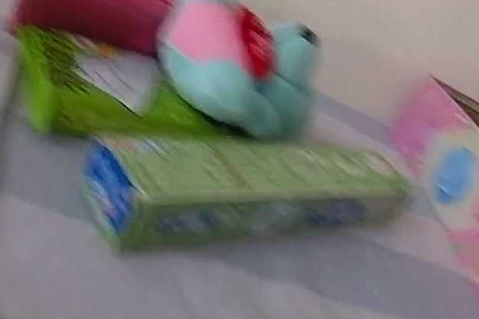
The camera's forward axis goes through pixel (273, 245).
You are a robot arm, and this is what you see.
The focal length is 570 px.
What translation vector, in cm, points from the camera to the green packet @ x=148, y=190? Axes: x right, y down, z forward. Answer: (-3.9, -1.0, 20.5)
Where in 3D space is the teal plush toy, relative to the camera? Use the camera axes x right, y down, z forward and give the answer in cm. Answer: (-0.7, -6.9, 26.7)
